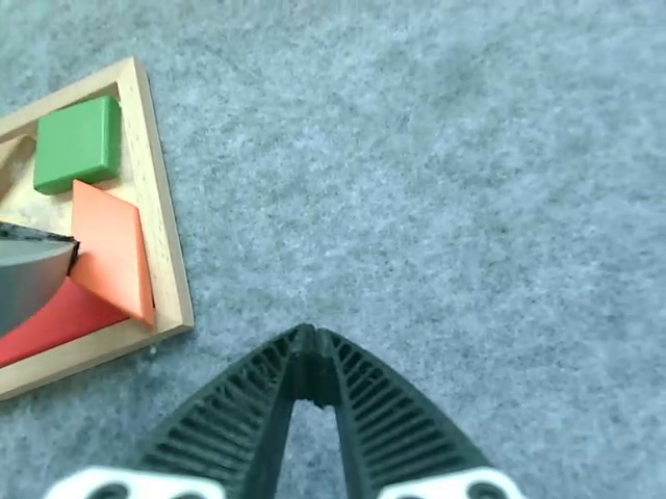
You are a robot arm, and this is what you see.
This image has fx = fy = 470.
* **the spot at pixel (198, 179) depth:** 7.2 inches
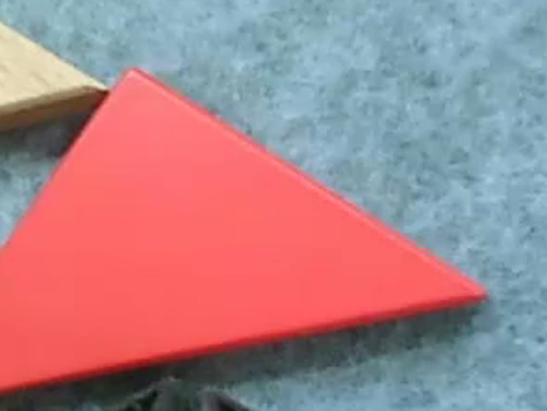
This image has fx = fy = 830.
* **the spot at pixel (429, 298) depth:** 5.0 inches
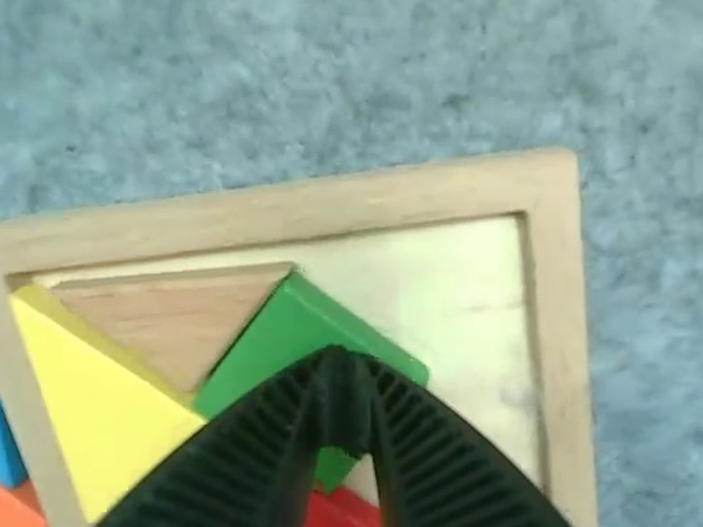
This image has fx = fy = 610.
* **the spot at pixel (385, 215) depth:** 4.4 inches
